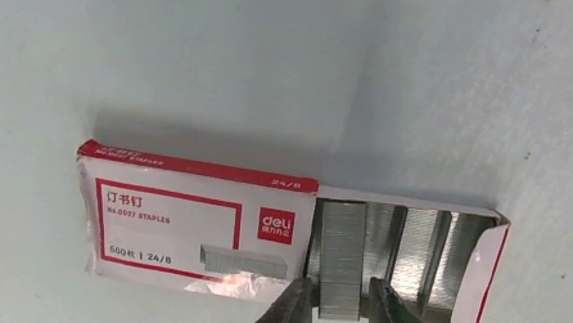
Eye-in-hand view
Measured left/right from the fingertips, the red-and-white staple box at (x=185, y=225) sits 4.4cm left.
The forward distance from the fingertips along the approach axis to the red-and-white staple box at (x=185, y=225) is 1.2cm.
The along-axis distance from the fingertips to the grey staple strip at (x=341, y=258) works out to 0.7cm.
